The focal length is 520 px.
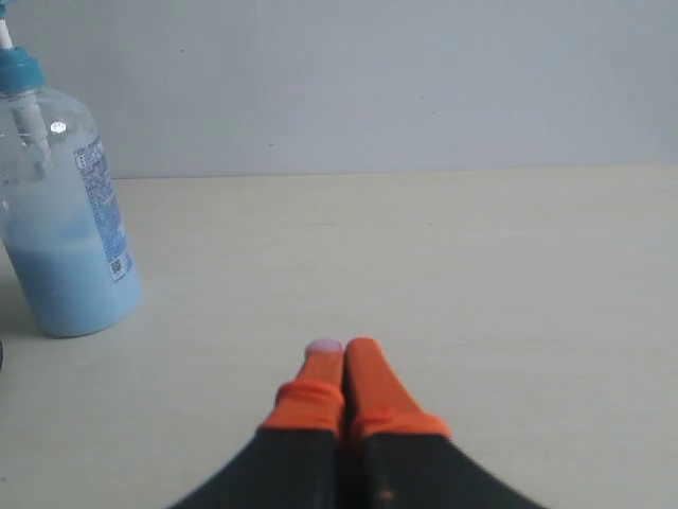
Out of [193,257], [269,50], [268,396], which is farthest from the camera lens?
[269,50]

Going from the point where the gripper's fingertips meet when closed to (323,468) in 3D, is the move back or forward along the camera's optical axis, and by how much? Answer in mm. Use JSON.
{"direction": "back", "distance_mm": 50}

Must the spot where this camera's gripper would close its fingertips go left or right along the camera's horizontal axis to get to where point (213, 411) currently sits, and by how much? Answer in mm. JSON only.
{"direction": "left", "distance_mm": 85}

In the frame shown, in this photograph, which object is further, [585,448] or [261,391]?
[261,391]

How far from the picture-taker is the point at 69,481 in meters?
0.316

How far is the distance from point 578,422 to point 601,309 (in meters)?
0.131

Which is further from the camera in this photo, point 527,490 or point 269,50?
point 269,50

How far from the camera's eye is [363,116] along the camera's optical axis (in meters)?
0.677

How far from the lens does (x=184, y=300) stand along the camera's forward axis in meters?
0.474

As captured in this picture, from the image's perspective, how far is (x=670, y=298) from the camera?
44.8 centimetres

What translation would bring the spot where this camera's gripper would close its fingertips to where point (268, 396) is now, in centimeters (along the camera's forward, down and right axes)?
(24.9, 8.0, -4.9)

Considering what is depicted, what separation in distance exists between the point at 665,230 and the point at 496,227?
0.169 meters

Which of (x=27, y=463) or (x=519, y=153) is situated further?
(x=519, y=153)

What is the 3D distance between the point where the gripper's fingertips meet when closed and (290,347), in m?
0.300

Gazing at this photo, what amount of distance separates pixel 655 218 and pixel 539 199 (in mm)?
118

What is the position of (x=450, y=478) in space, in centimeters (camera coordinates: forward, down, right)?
(6.7, 3.1, 1.5)

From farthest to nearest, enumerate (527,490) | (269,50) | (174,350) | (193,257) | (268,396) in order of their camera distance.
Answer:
1. (269,50)
2. (193,257)
3. (174,350)
4. (268,396)
5. (527,490)

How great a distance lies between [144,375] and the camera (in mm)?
392

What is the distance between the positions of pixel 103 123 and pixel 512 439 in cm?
62.2

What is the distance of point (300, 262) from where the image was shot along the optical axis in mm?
522

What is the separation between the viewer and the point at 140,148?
71.5 centimetres

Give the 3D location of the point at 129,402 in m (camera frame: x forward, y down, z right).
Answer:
(0.370, 0.118, -0.145)

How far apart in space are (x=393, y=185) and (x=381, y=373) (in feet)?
1.911

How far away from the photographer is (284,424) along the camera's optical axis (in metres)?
0.082

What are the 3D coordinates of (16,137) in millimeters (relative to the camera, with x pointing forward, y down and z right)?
(363, -66, -220)

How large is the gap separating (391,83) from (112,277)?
0.403 m

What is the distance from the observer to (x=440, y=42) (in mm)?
626
